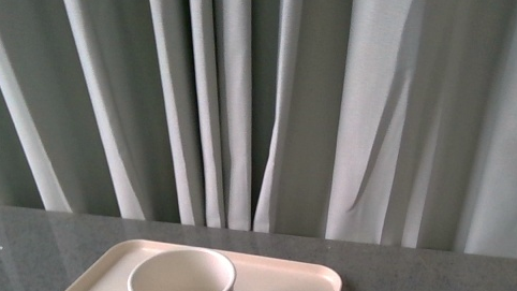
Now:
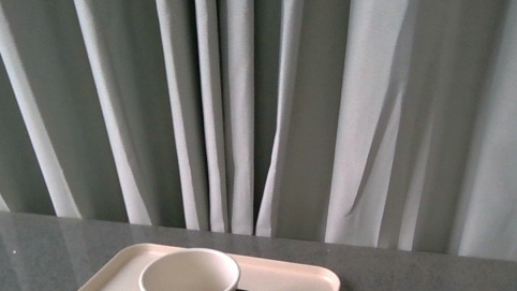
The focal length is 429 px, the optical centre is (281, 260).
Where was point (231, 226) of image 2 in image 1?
[227, 221]
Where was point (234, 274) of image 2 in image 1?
[229, 275]
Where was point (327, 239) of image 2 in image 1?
[328, 236]
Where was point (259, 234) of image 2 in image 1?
[256, 230]
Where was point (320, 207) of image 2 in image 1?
[320, 202]
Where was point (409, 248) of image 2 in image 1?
[413, 245]
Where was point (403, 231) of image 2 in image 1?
[408, 227]
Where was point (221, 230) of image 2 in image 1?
[217, 225]
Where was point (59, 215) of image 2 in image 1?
[48, 209]
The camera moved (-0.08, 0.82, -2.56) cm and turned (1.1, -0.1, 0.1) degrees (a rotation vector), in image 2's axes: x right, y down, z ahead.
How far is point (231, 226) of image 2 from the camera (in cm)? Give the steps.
In image 1: (227, 221)
Lens distortion: small
With the camera's turn undone = (227, 221) rotated by (-1.1, 0.1, -0.1) degrees = (228, 229)
Disparity in x = 228 - 231 = -3 px, too small to triangulate
Estimated depth ~ 66.3 cm
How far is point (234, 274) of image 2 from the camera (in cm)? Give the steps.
In image 1: (229, 275)
Lens distortion: small
With the camera's turn undone = (229, 275) rotated by (-1.1, 0.1, -0.1) degrees = (230, 283)
Disparity in y = 283 - 274 = 9 px, too small to triangulate
Estimated depth ~ 41.3 cm
